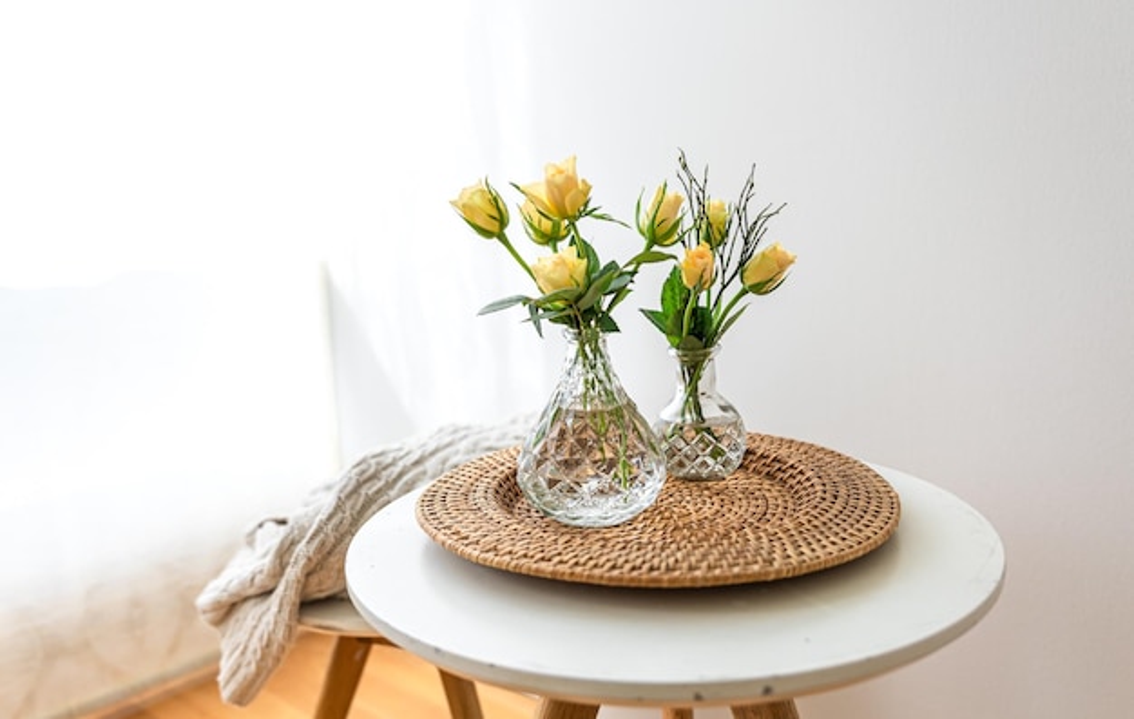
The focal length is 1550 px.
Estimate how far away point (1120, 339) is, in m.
1.313
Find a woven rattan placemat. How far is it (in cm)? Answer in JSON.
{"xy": [682, 522], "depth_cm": 116.5}
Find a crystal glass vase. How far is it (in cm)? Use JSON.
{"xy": [591, 444], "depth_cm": 116.6}
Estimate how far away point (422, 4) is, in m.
1.944
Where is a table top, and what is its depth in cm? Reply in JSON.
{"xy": [683, 623], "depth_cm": 103.3}
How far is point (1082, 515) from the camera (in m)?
1.357
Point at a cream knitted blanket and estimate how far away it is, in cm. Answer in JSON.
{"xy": [321, 547], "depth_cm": 145.4}
